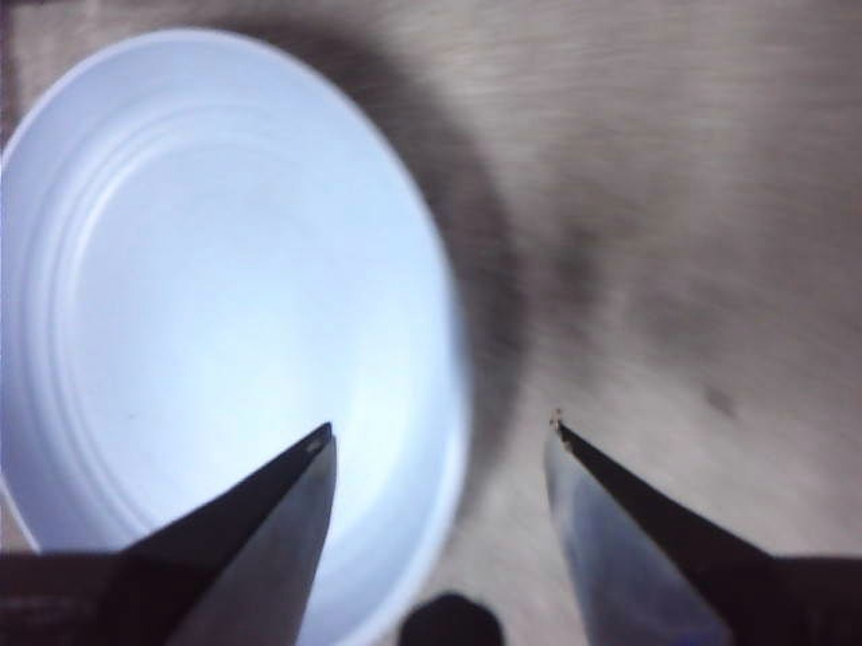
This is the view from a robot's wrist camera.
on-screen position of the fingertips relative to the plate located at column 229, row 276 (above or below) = below
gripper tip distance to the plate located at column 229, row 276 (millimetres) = 120
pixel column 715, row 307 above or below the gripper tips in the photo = above
